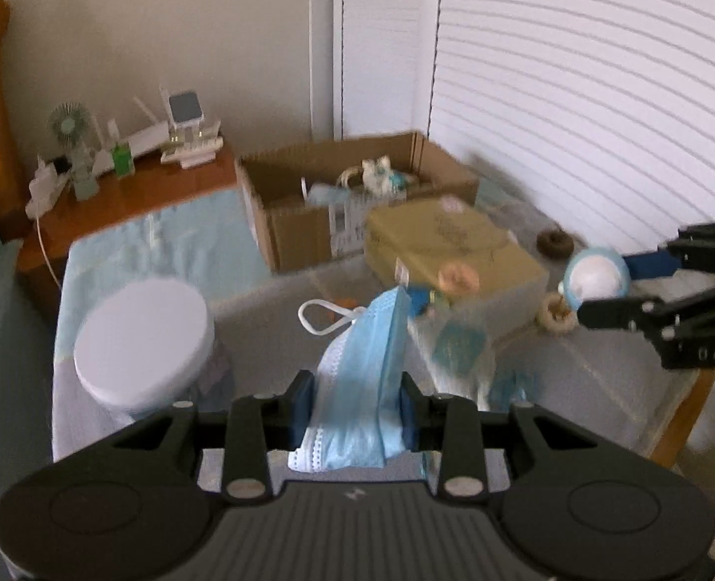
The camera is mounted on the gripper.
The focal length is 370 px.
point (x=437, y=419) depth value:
99 millimeters
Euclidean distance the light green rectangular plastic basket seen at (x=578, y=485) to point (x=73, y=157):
Not in view
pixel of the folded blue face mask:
(x=359, y=381)
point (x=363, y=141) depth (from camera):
420 millimeters
